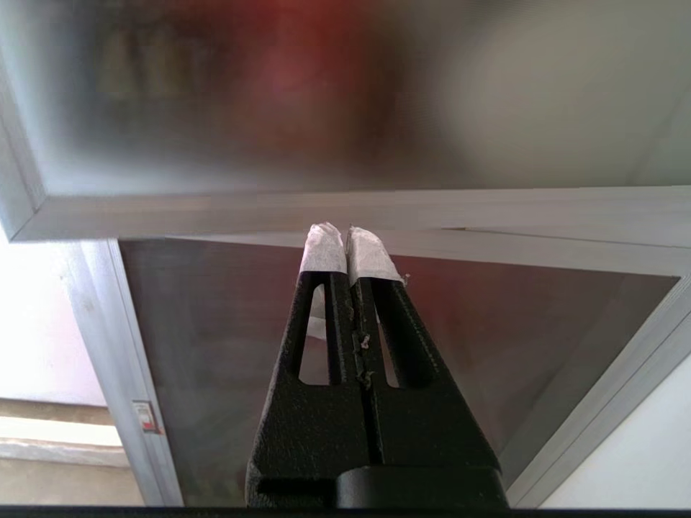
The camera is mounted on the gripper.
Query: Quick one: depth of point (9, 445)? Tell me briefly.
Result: It's roughly 102.5 centimeters from the lens.
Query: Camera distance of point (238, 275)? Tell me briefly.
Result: It's roughly 45.7 centimeters from the lens.
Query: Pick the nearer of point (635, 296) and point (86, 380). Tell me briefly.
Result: Point (635, 296) is closest.
